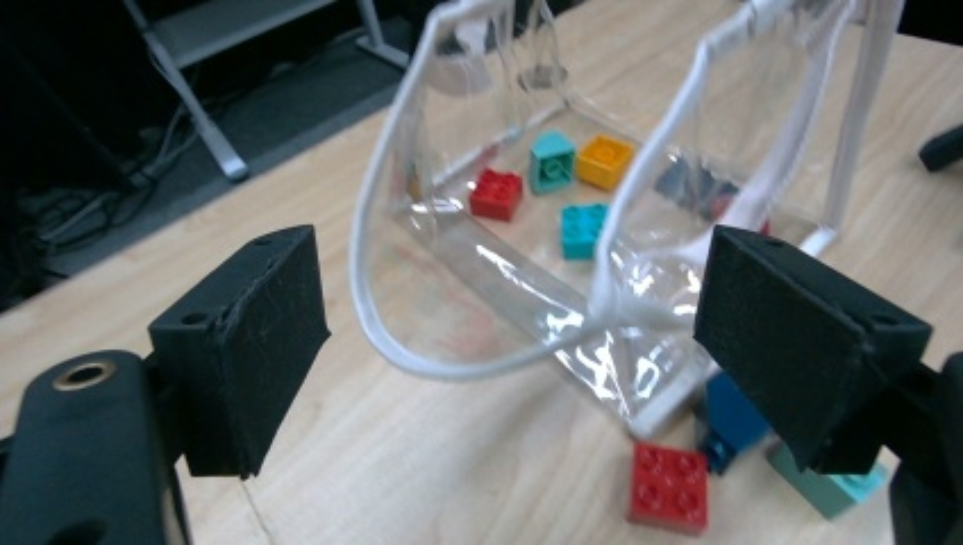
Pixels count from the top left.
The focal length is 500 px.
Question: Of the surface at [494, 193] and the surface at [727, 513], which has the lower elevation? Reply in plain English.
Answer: The surface at [727, 513] is lower.

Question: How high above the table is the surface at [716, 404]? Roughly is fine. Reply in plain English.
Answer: Its height is 31 millimeters.

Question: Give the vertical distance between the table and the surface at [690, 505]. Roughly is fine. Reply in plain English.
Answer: Its height is 20 millimeters.

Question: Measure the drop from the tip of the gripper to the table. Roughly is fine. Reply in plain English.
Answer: The drop is 173 millimeters.

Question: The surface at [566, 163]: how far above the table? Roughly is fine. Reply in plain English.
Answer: It's 17 millimeters up.

